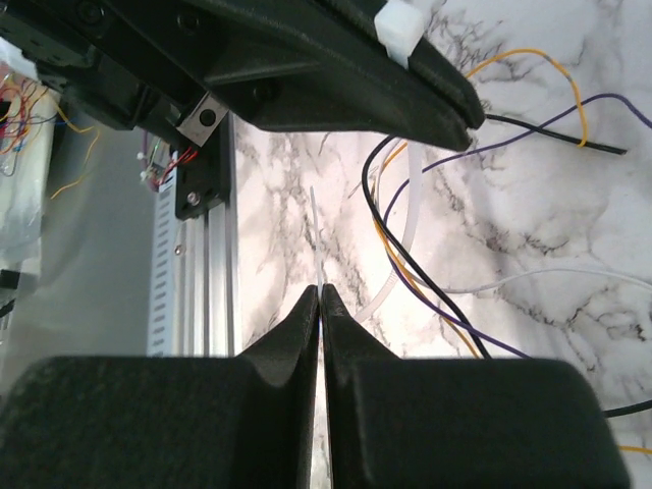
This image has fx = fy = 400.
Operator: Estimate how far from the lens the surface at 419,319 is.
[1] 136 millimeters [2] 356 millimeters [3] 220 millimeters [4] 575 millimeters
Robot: 3
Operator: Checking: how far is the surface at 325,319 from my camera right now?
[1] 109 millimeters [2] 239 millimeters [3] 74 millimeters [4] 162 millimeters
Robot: 1
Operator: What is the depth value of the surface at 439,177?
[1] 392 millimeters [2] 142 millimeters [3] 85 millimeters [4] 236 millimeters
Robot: 4
